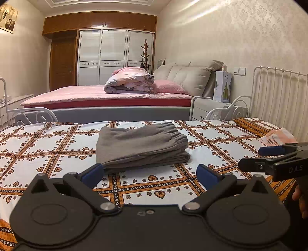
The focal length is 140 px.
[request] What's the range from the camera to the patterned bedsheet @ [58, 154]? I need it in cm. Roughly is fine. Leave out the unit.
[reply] 42
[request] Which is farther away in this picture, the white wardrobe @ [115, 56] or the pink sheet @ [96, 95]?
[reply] white wardrobe
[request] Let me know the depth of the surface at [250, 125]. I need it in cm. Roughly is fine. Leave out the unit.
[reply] 84
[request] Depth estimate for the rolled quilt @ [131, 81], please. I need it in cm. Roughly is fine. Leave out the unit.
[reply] 145
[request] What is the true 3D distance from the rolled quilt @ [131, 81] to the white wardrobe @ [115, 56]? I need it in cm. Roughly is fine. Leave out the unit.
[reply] 274
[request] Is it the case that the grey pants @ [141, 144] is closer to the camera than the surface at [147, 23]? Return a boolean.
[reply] true
